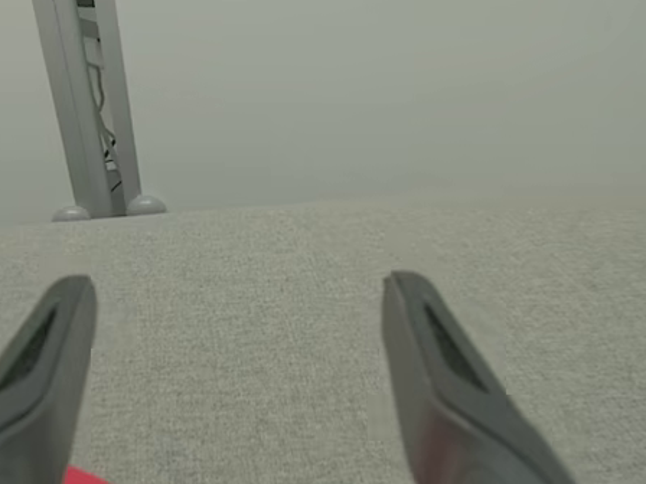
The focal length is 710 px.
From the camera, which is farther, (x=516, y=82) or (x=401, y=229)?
(x=516, y=82)

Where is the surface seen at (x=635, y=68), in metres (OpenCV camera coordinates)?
(0.293, -0.166, 0.716)

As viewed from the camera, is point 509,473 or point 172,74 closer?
point 509,473

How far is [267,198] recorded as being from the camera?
2.365 ft

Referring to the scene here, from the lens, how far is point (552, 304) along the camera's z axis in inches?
12.34

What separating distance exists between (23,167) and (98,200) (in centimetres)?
7.9

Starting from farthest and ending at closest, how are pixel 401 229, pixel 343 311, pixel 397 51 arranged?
pixel 397 51, pixel 401 229, pixel 343 311

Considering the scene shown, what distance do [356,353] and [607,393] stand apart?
88mm

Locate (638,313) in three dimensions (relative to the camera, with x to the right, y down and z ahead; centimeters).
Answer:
(12.7, 2.9, 31.0)

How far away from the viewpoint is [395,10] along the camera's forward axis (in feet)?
2.132

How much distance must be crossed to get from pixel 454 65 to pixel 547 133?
0.125 m

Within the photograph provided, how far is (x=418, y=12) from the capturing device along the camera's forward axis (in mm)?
655

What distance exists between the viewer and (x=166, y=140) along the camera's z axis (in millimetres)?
675

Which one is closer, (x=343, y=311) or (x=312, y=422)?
(x=312, y=422)

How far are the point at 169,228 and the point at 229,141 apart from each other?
31.9cm

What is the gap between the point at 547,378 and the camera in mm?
270

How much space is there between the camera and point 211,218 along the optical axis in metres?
0.392

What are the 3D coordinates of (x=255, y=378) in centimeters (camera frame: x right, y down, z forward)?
(-2.5, 5.0, 26.1)

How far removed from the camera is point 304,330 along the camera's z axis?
29.0 cm

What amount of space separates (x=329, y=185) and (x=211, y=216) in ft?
1.122

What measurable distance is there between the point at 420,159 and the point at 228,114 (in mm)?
197

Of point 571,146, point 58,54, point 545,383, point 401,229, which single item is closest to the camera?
point 545,383

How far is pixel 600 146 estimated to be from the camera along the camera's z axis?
0.753 meters
